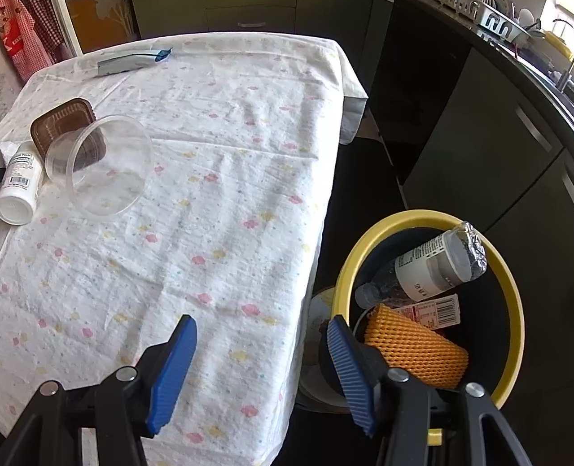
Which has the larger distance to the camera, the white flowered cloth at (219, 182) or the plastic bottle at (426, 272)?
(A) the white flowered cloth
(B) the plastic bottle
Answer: (B) the plastic bottle
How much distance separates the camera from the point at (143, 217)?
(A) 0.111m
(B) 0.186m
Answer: (B) 0.186m
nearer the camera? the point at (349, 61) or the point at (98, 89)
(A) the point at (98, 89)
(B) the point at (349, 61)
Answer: (A) the point at (98, 89)
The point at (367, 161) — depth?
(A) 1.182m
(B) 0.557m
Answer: (A) 1.182m
